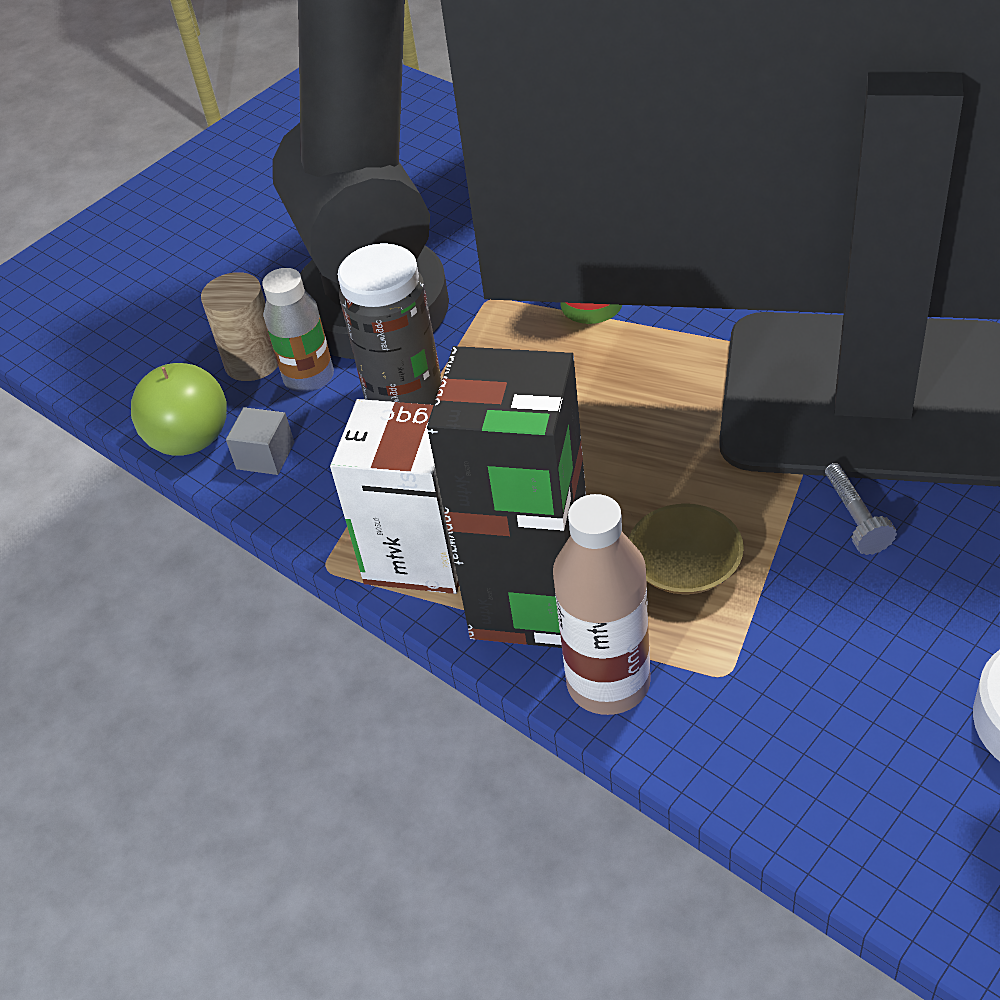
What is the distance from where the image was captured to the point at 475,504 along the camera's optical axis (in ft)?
2.732

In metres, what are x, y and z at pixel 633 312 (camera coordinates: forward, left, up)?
(1.148, -0.110, 0.155)

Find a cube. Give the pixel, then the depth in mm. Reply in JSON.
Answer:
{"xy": [260, 440], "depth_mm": 1042}

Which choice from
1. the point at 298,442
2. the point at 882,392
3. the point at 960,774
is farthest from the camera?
the point at 298,442

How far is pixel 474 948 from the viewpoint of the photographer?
1471 mm

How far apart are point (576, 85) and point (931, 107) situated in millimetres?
220

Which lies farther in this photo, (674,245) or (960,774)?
(674,245)

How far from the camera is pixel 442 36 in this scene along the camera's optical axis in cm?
273.1

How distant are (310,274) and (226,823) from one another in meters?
0.728

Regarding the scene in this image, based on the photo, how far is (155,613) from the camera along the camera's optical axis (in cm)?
182.4

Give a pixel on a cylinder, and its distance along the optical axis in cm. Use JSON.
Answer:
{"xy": [239, 325], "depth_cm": 109.8}

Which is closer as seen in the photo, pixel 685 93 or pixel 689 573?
pixel 685 93

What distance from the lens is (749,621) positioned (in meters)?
0.927

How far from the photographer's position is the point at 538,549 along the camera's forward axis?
2.799ft

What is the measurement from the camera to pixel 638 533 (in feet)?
3.160

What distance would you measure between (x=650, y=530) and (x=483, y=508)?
179 mm

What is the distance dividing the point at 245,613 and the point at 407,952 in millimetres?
526

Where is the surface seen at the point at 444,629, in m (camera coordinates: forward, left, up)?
(0.950, 0.038, -0.089)

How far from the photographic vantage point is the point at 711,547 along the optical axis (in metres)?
0.966
